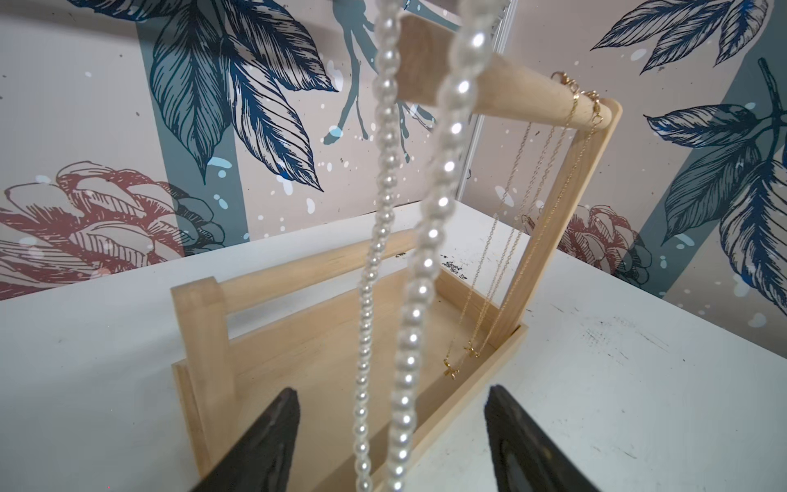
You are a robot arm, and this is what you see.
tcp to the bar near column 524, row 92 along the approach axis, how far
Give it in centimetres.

5.0 centimetres

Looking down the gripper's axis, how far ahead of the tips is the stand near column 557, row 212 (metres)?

0.170 metres

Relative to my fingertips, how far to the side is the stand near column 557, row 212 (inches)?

right: 5.9 inches

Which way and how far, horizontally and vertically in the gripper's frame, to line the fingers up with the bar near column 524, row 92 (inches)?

right: 1.9 inches, up: 3.5 inches

